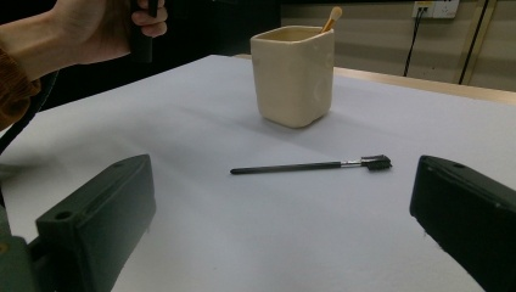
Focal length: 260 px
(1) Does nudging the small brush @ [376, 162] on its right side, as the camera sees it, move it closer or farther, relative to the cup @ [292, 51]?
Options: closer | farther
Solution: closer
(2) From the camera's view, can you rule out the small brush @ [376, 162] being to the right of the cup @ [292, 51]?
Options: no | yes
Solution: no
